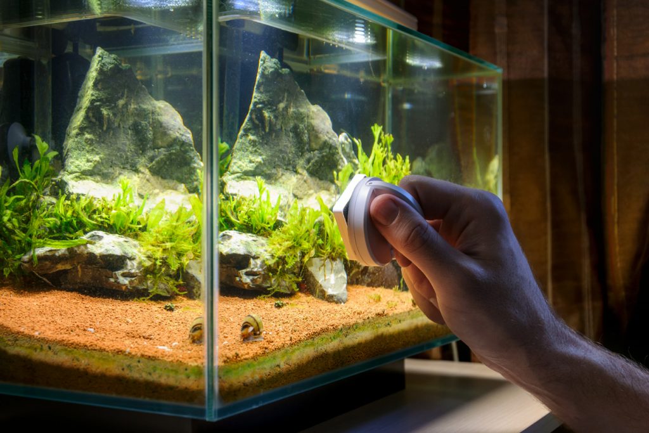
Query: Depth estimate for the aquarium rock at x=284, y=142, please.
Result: 40.2 inches
